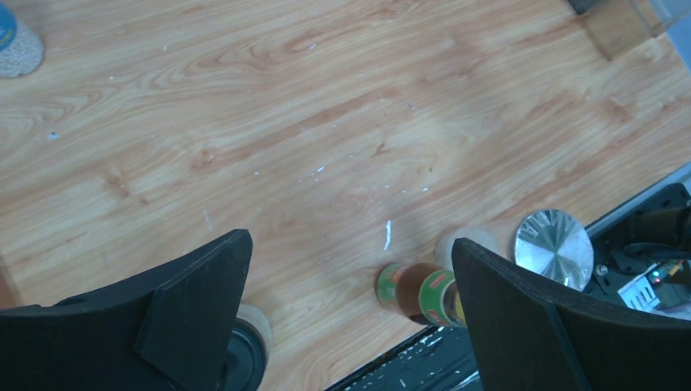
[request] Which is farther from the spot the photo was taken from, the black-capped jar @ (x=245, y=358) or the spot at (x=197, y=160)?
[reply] spot at (x=197, y=160)
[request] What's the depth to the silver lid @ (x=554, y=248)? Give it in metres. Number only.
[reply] 0.262
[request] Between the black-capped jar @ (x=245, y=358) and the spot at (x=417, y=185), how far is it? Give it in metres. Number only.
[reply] 0.261
